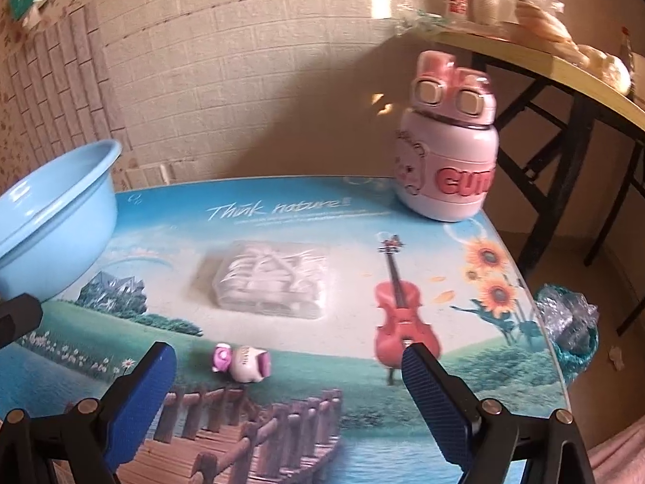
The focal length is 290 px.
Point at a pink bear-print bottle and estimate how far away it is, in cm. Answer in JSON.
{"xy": [446, 151], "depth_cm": 21.4}
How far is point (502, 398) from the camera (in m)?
0.13
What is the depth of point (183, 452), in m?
0.13
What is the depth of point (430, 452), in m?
0.12
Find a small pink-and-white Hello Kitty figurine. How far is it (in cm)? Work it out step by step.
Position in the image: (245, 363)
Edges: (212, 360), (270, 367)
Size in the image = √((270 − 212)² + (367 − 360)²) = 58 px
Real size ≈ 3.4 cm
Distance = focal length × real size ÷ size in the image = 290 × 3.4 ÷ 58 = 17.0 cm
